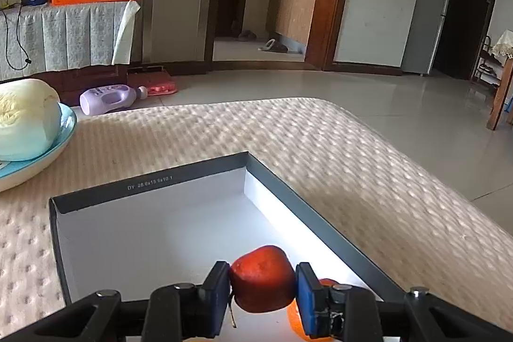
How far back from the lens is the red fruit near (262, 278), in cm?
13.7 centimeters from the camera.

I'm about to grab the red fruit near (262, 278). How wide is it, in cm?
Roughly 2.6 centimeters.

